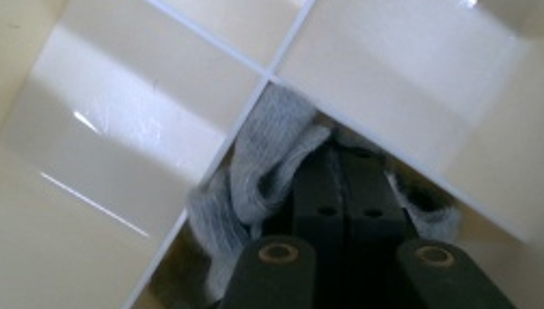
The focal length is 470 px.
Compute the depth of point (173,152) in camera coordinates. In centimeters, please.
13.1 centimetres
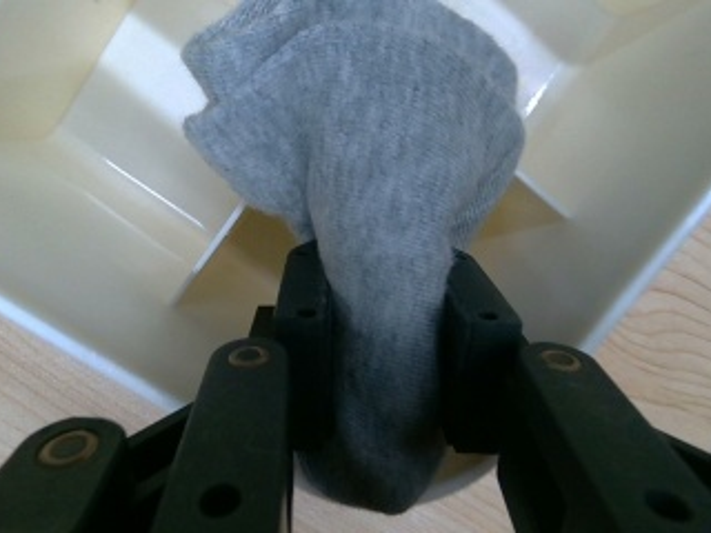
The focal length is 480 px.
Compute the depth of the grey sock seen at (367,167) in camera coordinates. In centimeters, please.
7.8 centimetres
